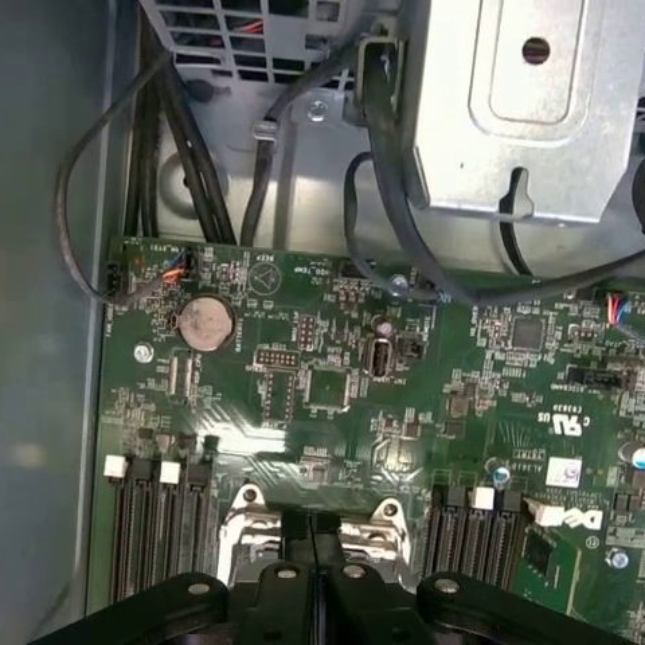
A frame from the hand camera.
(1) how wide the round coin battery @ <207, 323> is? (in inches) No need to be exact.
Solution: 1
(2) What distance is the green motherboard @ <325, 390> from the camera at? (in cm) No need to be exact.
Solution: 21
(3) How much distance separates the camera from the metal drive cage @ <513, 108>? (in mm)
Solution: 117
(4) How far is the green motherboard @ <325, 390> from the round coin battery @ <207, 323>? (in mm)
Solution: 52
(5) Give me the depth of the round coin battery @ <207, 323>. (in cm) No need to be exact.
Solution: 20
